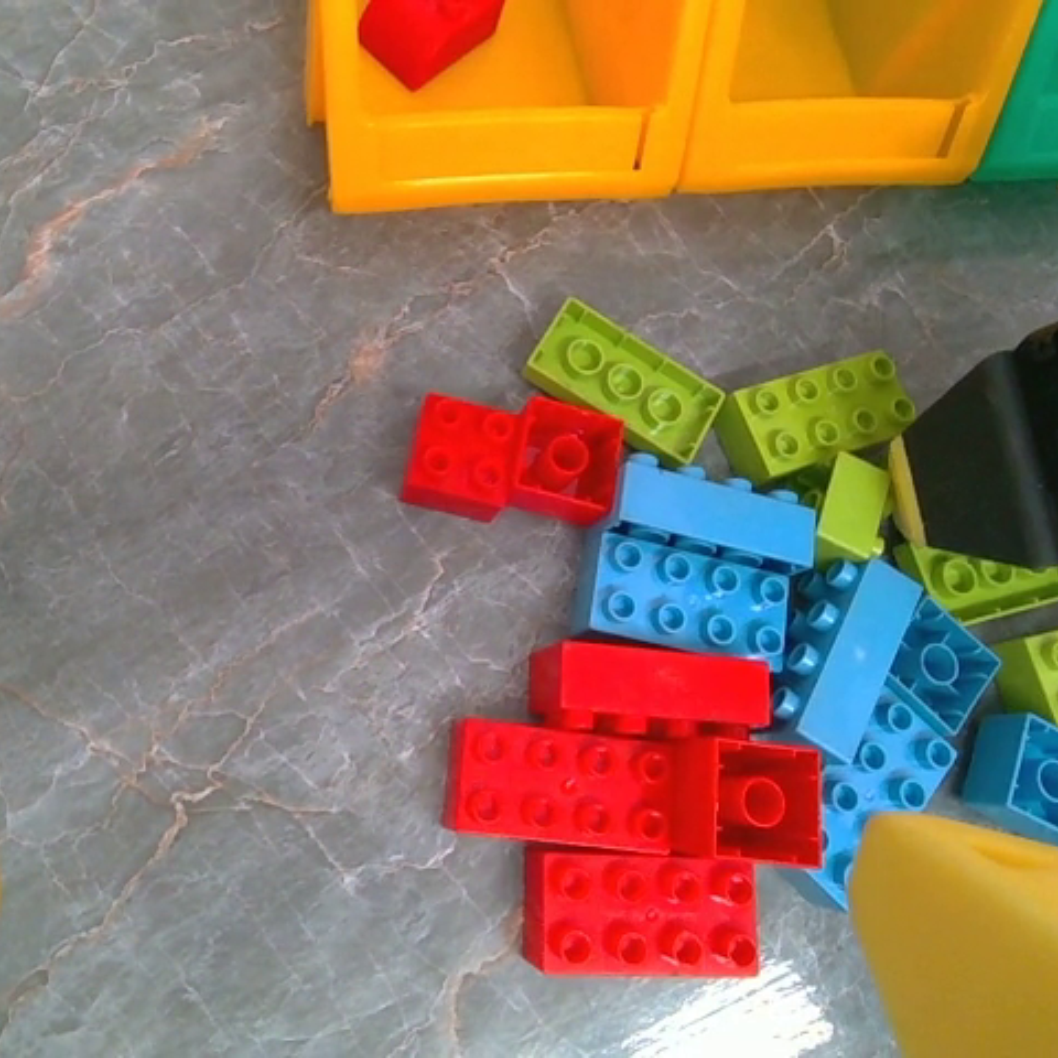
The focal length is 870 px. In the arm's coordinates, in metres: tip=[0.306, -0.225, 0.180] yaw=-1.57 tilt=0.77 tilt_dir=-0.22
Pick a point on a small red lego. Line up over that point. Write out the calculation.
Small red lego: pixel (613, 688)
Where the gripper would land: (311, 815)
Gap right in the picture ≈ 0.082 m
Gap up in the picture ≈ 0.033 m
Picture right, in the arm's axes = (cos(yaw), sin(yaw)) = (cos(-1.57), sin(-1.57)) = (0.001, -1.000)
Picture up, in the arm's axes = (-sin(yaw), cos(yaw)) = (1.000, 0.001)
Move = gap right × picture right + gap up × picture up = 0.082 × (0.001, -1.000) + 0.033 × (1.000, 0.001) = (0.033, -0.082) m
Goal = tip + move = (0.306, -0.225) + (0.033, -0.082) = (0.339, -0.307) m
Length of the move = √(0.033² + (-0.082)²) = 0.088 m
Lined up already (within 0.02 m)? 0.088 ≥ 0.02, so no
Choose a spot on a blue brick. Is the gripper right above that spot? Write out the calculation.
Blue brick: pixel (644, 589)
Where the gripper would land: (311, 815)
Gap right in the picture ≈ 0.100 m
Gap up in the picture ≈ 0.065 m
Picture right, in the arm's axes = (cos(yaw), sin(yaw)) = (cos(-1.57), sin(-1.57)) = (0.001, -1.000)
Picture up, in the arm's axes = (-sin(yaw), cos(yaw)) = (1.000, 0.001)
Move = gap right × picture right + gap up × picture up = 0.100 × (0.001, -1.000) + 0.065 × (1.000, 0.001) = (0.065, -0.100) m
Goal = tip + move = (0.306, -0.225) + (0.065, -0.100) = (0.371, -0.325) m
Length of the move = √(0.065² + (-0.100)²) = 0.119 m
Lined up (within 0.02 m)? 0.119 ≥ 0.02, so no
